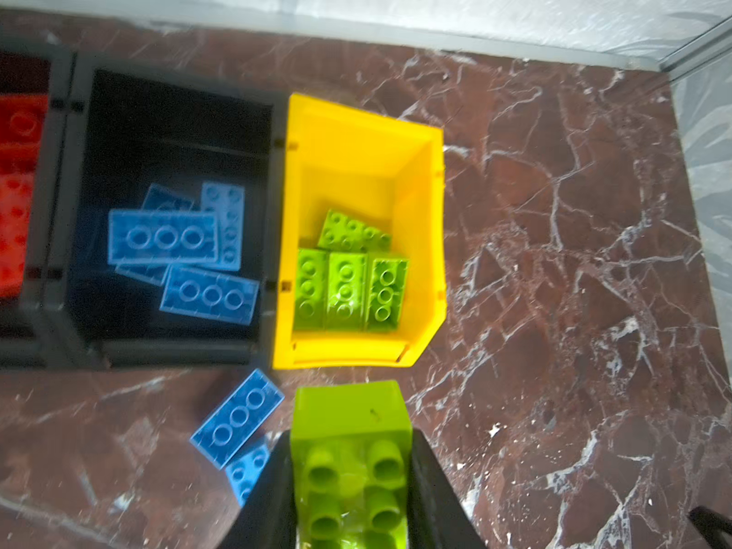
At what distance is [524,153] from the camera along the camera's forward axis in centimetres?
37.8

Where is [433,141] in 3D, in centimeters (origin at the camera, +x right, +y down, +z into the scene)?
(5.2, -9.8, 24.3)

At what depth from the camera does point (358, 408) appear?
0.291 ft

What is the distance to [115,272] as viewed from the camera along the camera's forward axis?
205 millimetres

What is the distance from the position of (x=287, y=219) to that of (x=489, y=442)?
0.294 m

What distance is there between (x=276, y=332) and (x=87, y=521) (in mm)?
189

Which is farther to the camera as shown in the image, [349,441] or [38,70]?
[38,70]

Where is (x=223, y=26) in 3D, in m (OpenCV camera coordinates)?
(-0.132, -0.214, 0.277)

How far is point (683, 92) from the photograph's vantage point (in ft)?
1.712

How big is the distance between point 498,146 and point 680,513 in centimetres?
48.6

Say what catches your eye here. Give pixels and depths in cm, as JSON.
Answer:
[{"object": "lime green brick", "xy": [349, 412], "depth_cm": 8.7}, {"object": "yellow bin", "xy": [360, 353], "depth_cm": 24.9}, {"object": "black bin", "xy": [173, 351], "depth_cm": 20.2}]

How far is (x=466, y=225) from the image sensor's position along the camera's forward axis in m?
0.341

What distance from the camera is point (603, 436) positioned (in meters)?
0.376

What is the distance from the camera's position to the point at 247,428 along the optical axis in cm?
23.3

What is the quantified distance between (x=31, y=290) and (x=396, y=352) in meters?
0.232

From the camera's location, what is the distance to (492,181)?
0.358 meters

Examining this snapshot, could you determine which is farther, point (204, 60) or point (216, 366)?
point (204, 60)

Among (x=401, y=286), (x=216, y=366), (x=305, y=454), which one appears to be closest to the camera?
(x=305, y=454)
